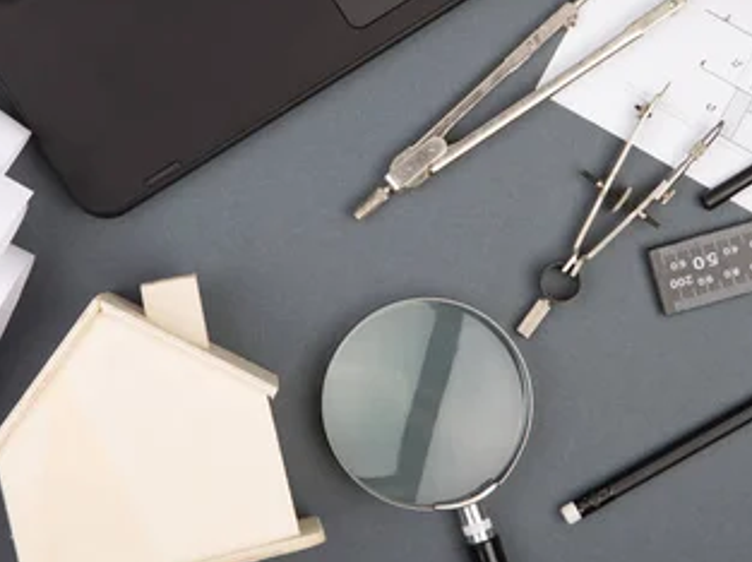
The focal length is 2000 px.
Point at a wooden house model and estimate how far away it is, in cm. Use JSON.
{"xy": [142, 459], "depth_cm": 66.4}
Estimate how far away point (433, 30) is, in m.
0.72
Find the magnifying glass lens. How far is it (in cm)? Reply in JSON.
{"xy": [426, 404], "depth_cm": 70.5}
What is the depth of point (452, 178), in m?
0.73
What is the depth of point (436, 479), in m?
0.70
